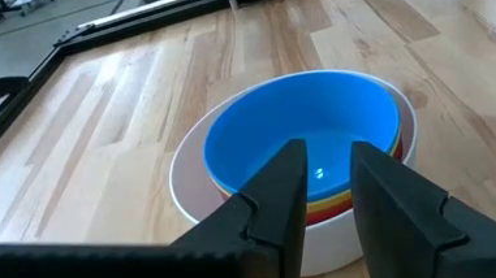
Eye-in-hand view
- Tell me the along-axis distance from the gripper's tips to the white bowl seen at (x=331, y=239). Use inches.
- about 3.4 inches
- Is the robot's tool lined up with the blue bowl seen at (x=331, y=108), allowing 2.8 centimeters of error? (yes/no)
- no
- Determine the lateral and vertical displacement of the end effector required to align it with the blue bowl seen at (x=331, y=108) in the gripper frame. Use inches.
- right: 0.7 inches, then down: 2.5 inches
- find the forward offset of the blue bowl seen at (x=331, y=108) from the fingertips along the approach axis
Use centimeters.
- about 19.8 centimeters
